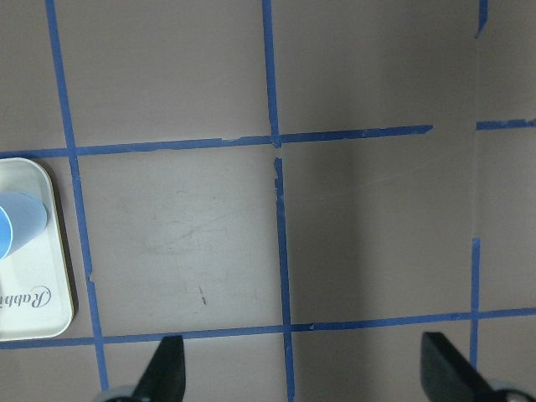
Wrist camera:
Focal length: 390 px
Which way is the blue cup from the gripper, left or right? Left.
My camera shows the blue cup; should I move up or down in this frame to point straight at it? Up.
